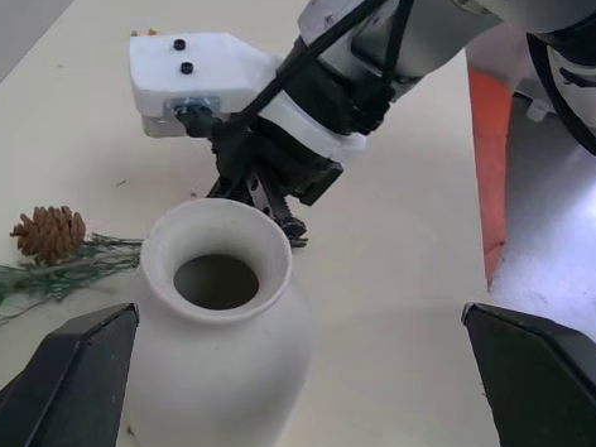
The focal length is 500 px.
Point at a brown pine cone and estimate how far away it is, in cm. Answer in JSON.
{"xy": [51, 238], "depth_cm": 30.8}
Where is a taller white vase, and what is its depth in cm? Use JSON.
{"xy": [227, 328], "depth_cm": 15.7}
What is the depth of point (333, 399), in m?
0.275
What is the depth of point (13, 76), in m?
0.414
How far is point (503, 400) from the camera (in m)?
0.089
